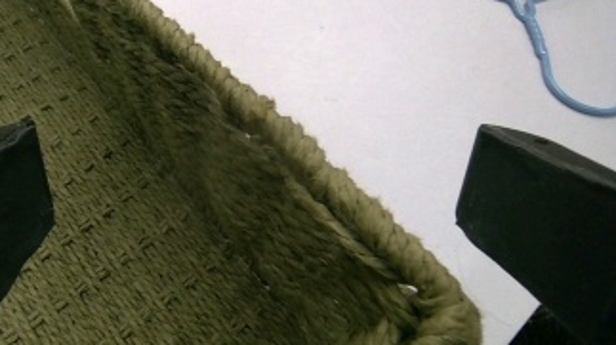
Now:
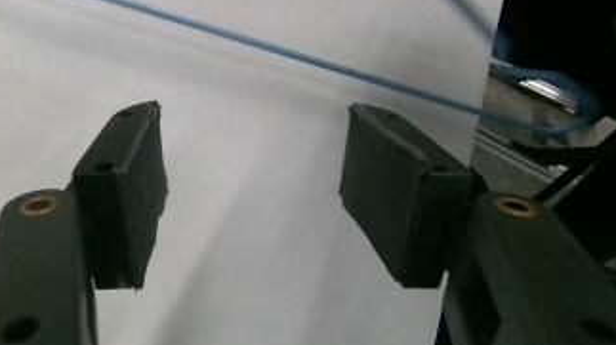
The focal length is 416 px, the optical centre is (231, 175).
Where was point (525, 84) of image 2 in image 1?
out of view
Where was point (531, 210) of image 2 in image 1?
on the gripper
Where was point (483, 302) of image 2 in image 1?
on the gripper
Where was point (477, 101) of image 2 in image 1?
out of view
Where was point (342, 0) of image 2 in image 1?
out of view
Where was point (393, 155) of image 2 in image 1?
on the gripper
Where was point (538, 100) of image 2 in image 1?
out of view
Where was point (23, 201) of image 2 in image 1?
on the gripper
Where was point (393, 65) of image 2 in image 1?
out of view
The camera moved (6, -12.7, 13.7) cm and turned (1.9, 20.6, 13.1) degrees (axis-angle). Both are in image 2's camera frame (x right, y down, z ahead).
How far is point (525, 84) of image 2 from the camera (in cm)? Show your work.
Same point in image 1: out of view, so can't triangulate
Estimated depth ≈ 146.5 cm
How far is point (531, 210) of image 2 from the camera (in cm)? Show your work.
Same point in image 1: it moves with the camera, so can't triangulate
Estimated depth ≈ 7.5 cm
